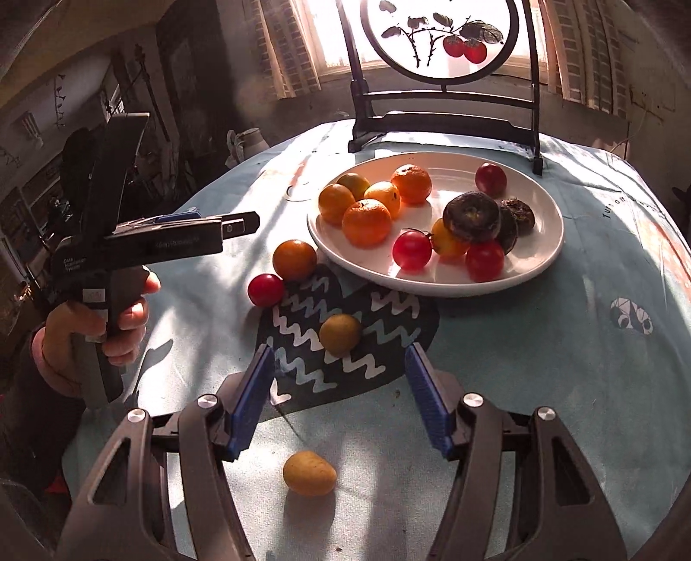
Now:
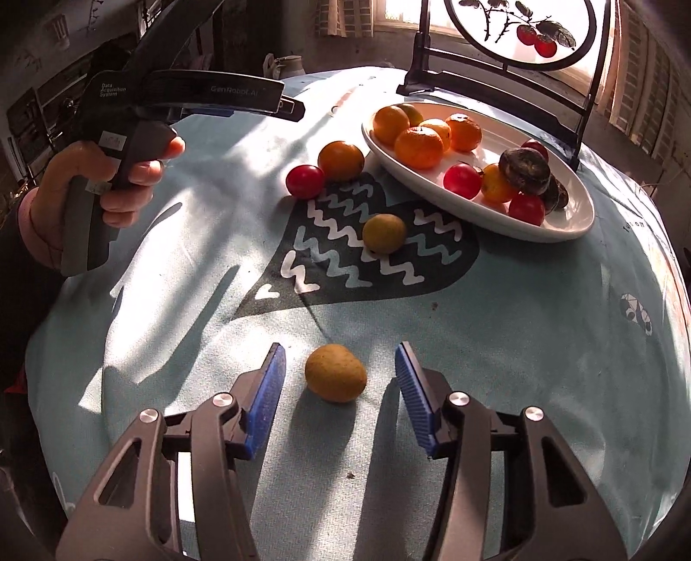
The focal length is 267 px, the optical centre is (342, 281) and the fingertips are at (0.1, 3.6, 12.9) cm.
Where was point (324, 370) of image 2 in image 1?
[298, 471]
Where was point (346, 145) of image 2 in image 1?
[295, 244]
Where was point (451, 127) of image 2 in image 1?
[396, 185]
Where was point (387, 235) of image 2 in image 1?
[340, 339]
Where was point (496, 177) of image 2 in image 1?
[446, 233]
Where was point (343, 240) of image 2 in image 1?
[306, 345]
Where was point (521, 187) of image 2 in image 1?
[471, 240]
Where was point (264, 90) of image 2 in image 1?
[205, 232]
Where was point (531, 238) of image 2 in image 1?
[495, 289]
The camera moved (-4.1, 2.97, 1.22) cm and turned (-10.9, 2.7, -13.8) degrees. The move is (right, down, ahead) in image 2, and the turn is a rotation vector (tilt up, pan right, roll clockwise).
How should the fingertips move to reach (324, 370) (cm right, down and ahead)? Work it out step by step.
Same point in image 1: (298, 471)
Lens distortion: too large to triangulate
Depth by eye ~ 10.7 cm
Right of the camera = (x - centre x) * depth / focal length = (324 - 342) * 10.7 / 267 = -0.7 cm
Down from the camera = (y - centre y) * depth / focal length = (370 - 281) * 10.7 / 267 = 3.6 cm
From the fingertips = (right, down, depth) - fingertips = (-0.7, 3.6, 10.7) - (0.1, 3.6, 12.9) = (-0.8, 0.0, -2.2) cm
Between the fingers? yes
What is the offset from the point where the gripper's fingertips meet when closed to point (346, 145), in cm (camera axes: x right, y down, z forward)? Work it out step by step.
Same point in image 1: (295, 244)
Lens distortion: small
With the camera's turn undone = (295, 244) rotated by (10.9, -2.7, 13.8) degrees = (296, 177)
Shift in x = 296 - 346 = -50 px
Pixels from centre = 296 - 342 = -46 px
Depth = (focal length * move right - pixels from centre * move ahead) / shift = (267 * (-4.1) - (-46) * 1.22) / (-50) = (-1094.7 - (-56.12)) / (-50) = -1038.58 / (-50) = 20.8 cm
Right of the camera ~ 0.4 cm
Down from the camera ~ -11.7 cm
From the fingertips = (right, down, depth) - fingertips = (0.4, -11.7, 20.8) - (0.1, 3.6, 12.9) = (0.3, -15.3, 7.9) cm
Between the fingers? no
